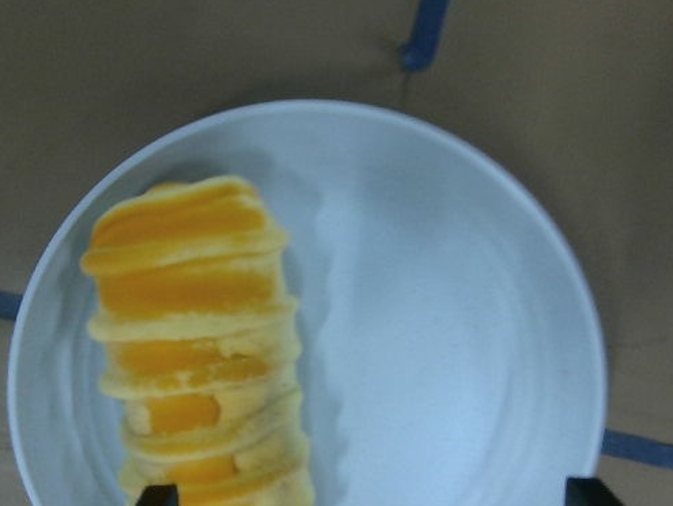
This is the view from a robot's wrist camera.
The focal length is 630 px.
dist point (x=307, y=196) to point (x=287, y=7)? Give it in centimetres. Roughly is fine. About 6 centimetres.
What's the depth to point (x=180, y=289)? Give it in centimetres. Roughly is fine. About 19 centimetres.
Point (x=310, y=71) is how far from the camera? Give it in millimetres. About 221 millimetres.
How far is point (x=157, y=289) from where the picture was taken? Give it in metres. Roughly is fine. About 0.19 metres.
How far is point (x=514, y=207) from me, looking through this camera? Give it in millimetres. About 205 millimetres.
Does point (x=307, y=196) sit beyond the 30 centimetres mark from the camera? No.
